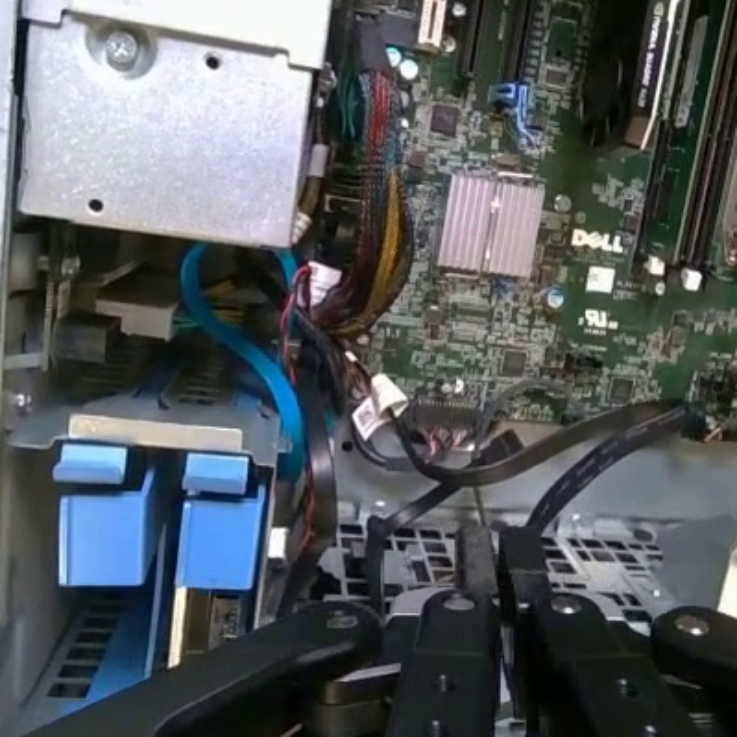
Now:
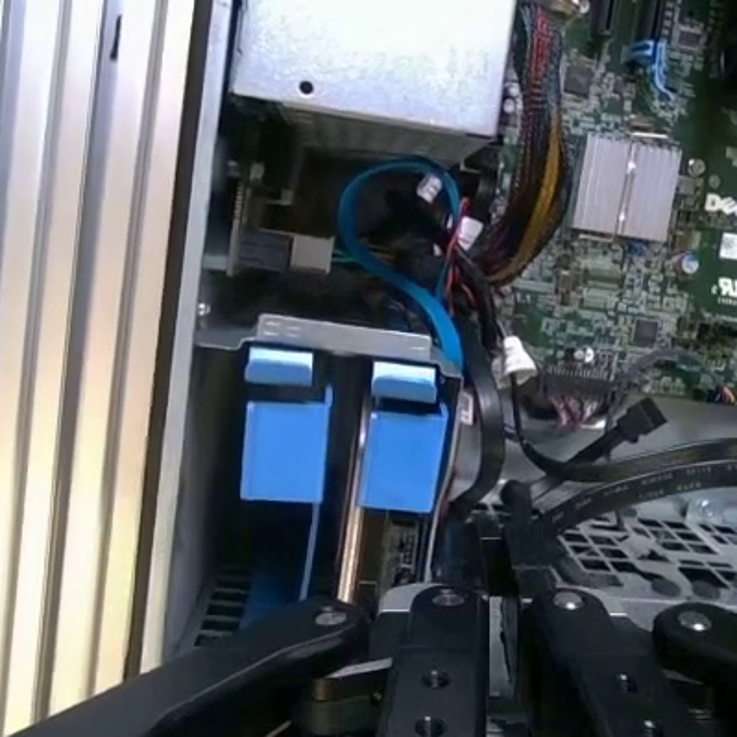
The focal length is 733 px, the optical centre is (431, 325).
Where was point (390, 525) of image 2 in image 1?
[214, 599]
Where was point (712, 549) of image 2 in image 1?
[572, 567]
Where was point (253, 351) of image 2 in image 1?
[66, 449]
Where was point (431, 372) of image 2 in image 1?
[244, 461]
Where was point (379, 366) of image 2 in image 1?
[193, 458]
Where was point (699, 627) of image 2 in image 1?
on the gripper
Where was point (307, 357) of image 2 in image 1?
[120, 452]
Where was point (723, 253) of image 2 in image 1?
[589, 286]
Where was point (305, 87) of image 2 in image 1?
[95, 205]
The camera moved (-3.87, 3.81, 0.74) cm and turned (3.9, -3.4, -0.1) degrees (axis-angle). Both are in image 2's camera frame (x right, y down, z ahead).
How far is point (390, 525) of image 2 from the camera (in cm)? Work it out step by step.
Match in image 1: (214, 599)
Lens distortion: small
Without the rotation = (214, 599) rotated by (-3.9, 3.4, 0.1) degrees = (255, 652)
Disparity in x = 255 − 390 = -135 px
Pixels from centre = 255 − 431 = -176 px
Depth = (focal length × move right − pixels from centre × move ahead) / disparity = (733 × (-3.87) − (-176) × 0.74) / (-135) = (-2836.71 − (-130.24)) / (-135) = -2706.47 / (-135) = 20.0 cm
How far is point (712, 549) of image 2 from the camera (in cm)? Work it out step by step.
Match in image 1: (572, 567)
Lens distortion: small
Without the rotation = (572, 567) rotated by (-3.9, 3.4, 0.1) degrees = (621, 628)
Disparity in x = 621 − 712 = -91 px
Pixels from centre = 621 − 431 = 190 px
Depth = (focal length × move right − pixels from centre × move ahead) / disparity = (733 × (-3.87) − 190 × 0.74) / (-91) = (-2836.71 − 140.6) / (-91) = -2977.31 / (-91) = 32.7 cm
